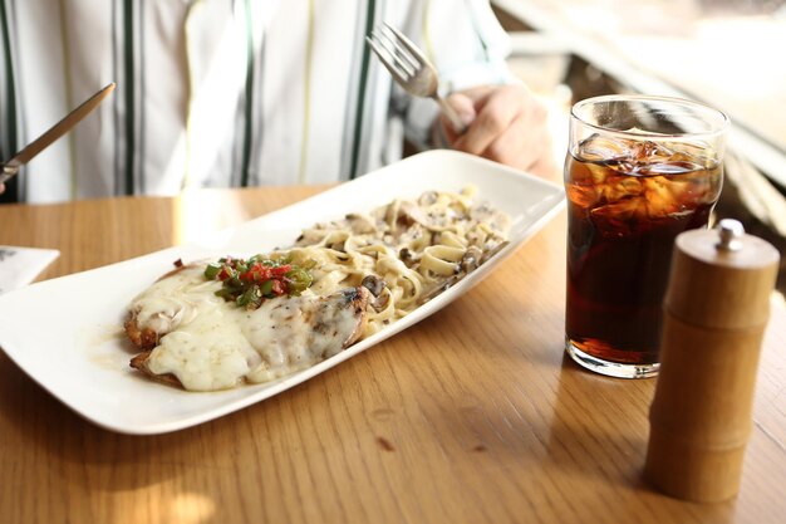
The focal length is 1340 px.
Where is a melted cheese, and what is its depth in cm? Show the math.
Location: (239, 333)
Endpoints: (138, 323), (352, 336)
Span in the image = √((352 - 138)² + (336 - 323)²) = 214 px
Actual span ≈ 11.4 cm
Depth = focal length · actual span / span in the image = 1340 · 11.4 / 214 = 71.4 cm
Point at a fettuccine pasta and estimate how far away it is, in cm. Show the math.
Location: (403, 250)
Endpoints: (298, 263), (509, 225)
Span in the image = √((509 - 298)² + (263 - 225)²) = 214 px
Actual span ≈ 13.7 cm
Depth = focal length · actual span / span in the image = 1340 · 13.7 / 214 = 85.8 cm
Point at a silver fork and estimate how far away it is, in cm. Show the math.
Location: (411, 68)
Endpoints: (376, 28), (465, 130)
Span in the image = √((465 - 376)² + (130 - 28)²) = 135 px
Actual span ≈ 10.3 cm
Depth = focal length · actual span / span in the image = 1340 · 10.3 / 135 = 102.2 cm
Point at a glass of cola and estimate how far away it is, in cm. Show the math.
Location: (633, 219)
Endpoints: (600, 372), (658, 98)
Span in the image = √((658 - 600)² + (372 - 98)²) = 280 px
Actual span ≈ 14.9 cm
Depth = focal length · actual span / span in the image = 1340 · 14.9 / 280 = 71.3 cm
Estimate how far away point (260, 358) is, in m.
0.704
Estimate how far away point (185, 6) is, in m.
1.155
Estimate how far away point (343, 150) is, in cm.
129.5
